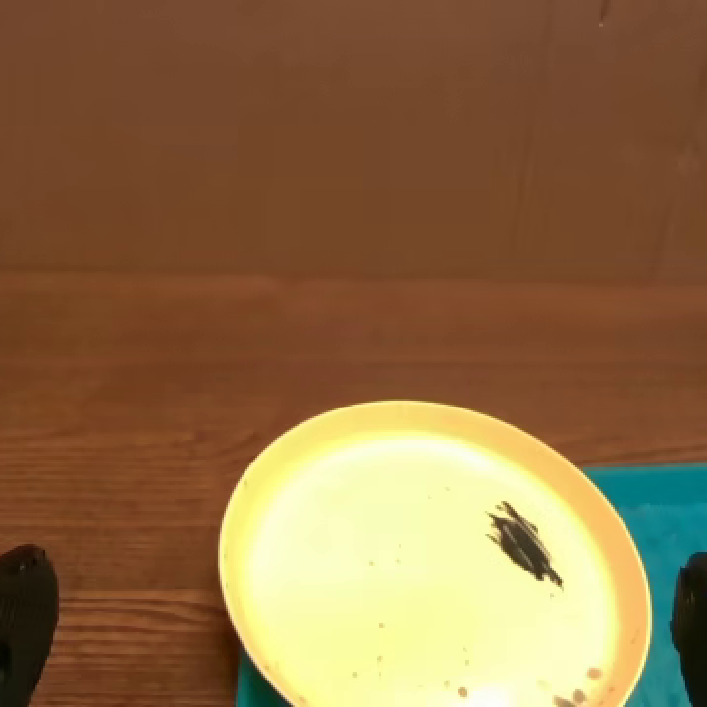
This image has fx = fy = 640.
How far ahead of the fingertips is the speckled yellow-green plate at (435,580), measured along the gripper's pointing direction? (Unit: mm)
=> 139 mm
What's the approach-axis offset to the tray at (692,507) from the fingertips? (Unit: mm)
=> 206 mm
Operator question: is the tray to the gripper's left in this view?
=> no
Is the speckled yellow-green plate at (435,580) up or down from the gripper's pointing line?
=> down
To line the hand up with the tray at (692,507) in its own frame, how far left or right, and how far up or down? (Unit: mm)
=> 179 mm to the right, 156 mm down
